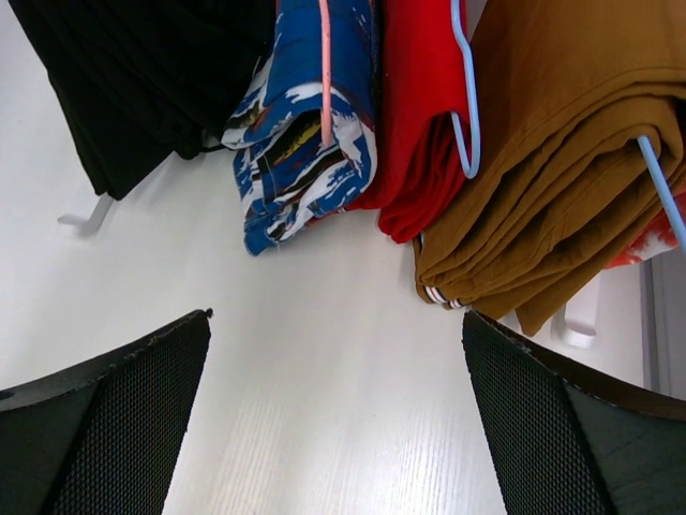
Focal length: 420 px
Q: Pixel (573, 263) vs pixel (222, 444): is the first one nearer the camera?
A: Yep
Q: How far back from the lens is pixel (534, 486)?
A: 0.096 metres
Q: Report the depth value at pixel (550, 253).
A: 0.283 metres
Q: Is it pixel (283, 407) or pixel (524, 468) that's farther from the camera?
A: Pixel (283, 407)
Q: Less than 0.6 metres between the lens and pixel (501, 57)?
A: Yep
Q: Next, the distance between pixel (283, 407) and pixel (573, 263).
A: 0.275 metres
